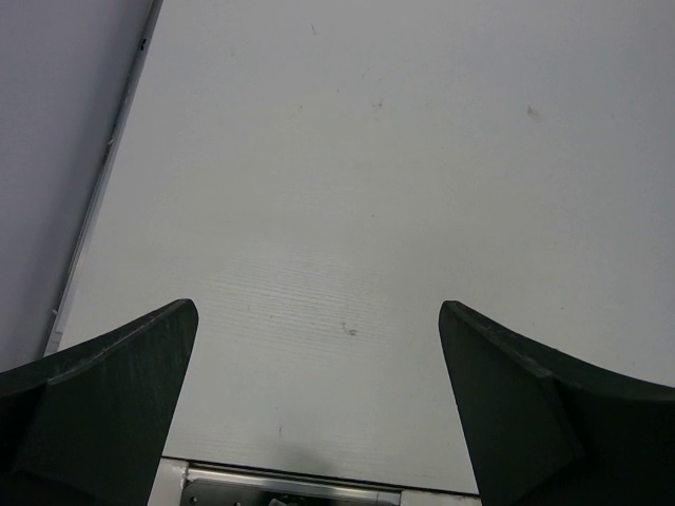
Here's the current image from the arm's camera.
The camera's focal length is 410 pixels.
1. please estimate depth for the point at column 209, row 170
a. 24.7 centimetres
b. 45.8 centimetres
b. 45.8 centimetres
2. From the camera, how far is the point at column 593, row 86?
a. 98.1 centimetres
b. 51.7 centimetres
b. 51.7 centimetres
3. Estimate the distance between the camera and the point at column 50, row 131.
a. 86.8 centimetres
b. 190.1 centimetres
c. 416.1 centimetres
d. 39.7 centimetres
d. 39.7 centimetres
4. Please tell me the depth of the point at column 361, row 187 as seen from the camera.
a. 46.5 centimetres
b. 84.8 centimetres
a. 46.5 centimetres
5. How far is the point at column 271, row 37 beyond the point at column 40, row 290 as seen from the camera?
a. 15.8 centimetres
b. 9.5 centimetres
b. 9.5 centimetres
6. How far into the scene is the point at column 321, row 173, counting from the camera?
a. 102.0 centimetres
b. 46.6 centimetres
b. 46.6 centimetres
